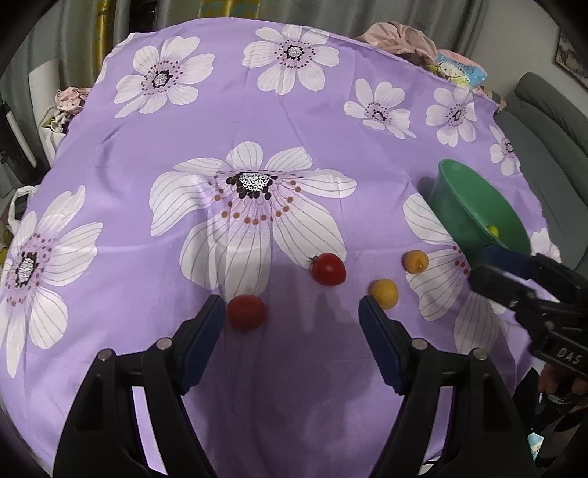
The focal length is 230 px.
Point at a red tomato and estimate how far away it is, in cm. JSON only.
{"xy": [246, 312], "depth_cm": 14.9}
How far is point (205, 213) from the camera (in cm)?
19.7
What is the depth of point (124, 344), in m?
0.123
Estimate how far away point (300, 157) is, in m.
0.309
